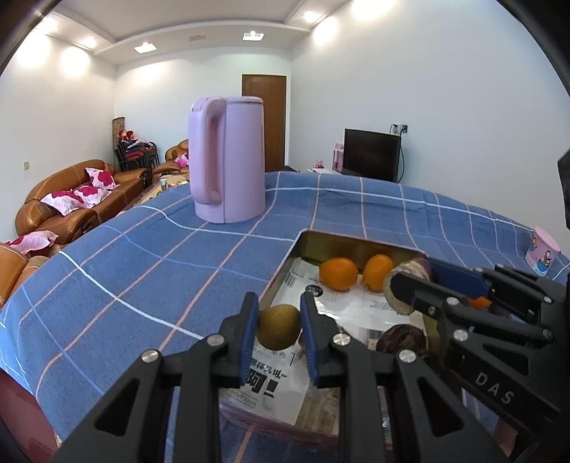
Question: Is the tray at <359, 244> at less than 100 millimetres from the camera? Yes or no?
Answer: No

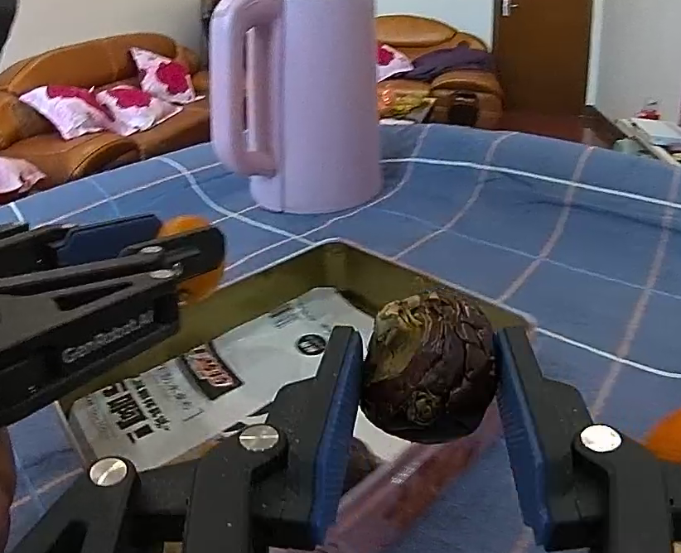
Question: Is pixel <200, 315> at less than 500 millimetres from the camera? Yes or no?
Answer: Yes

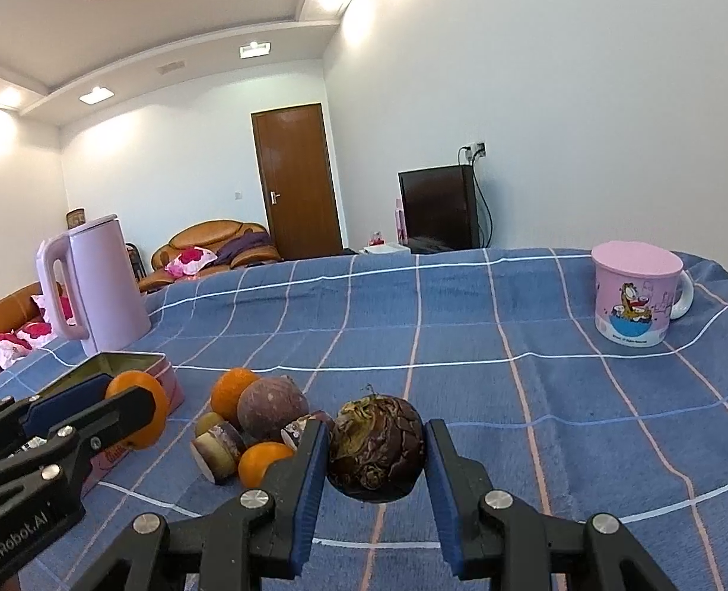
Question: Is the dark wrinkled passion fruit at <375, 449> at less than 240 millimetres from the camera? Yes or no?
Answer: Yes

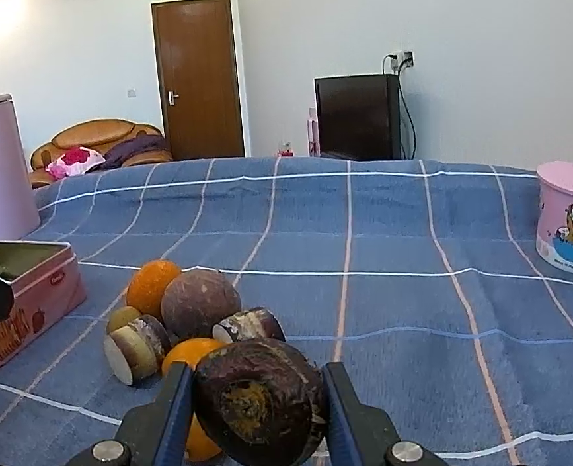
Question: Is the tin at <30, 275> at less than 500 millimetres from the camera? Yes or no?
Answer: Yes

